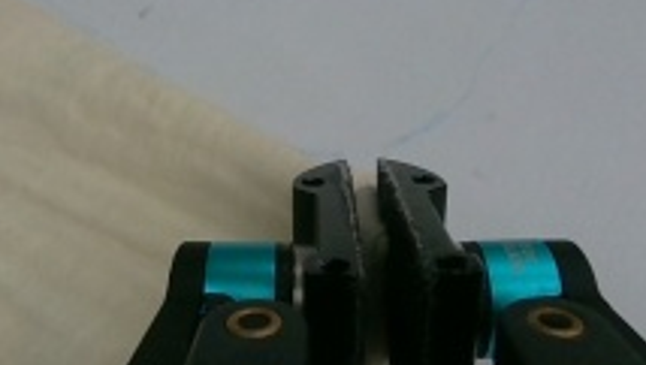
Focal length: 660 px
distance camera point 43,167 ~137 millimeters.
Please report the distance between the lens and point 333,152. ~144 millimeters.
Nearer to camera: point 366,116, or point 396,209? Point 396,209.
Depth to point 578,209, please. ~141 millimeters.
